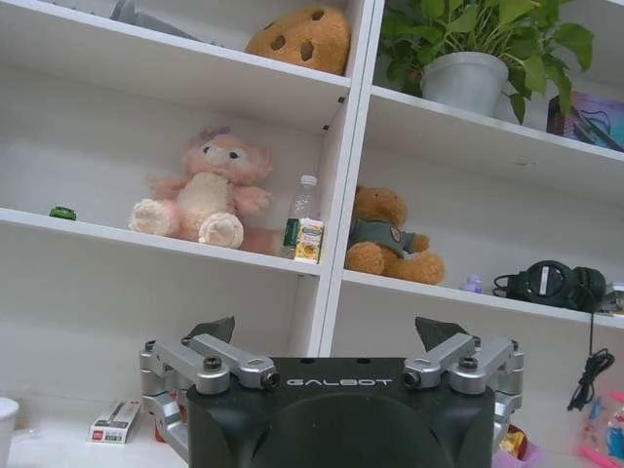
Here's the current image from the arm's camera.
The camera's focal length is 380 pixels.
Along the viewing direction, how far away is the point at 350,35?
~78.2 cm

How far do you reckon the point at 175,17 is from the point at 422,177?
~71.1 cm

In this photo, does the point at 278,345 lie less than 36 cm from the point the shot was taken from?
nope

